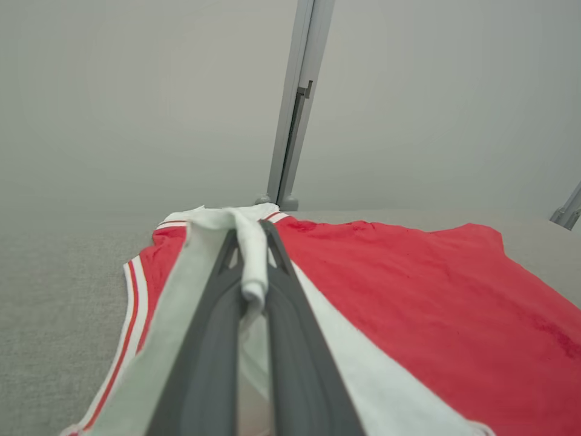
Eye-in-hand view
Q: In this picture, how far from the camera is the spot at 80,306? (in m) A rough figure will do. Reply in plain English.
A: From where the picture was taken, the spot at 80,306 is about 0.21m away.
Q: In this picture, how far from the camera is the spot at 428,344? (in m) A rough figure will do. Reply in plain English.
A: From where the picture was taken, the spot at 428,344 is about 0.24m away.
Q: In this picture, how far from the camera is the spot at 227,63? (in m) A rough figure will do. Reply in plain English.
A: From where the picture was taken, the spot at 227,63 is about 0.52m away.
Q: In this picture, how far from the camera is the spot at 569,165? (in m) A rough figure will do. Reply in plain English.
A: From where the picture was taken, the spot at 569,165 is about 0.99m away.
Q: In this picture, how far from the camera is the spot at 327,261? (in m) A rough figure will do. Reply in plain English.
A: From where the picture was taken, the spot at 327,261 is about 0.30m away.
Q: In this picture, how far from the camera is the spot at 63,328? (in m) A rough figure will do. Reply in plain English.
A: From where the picture was taken, the spot at 63,328 is about 0.19m away.
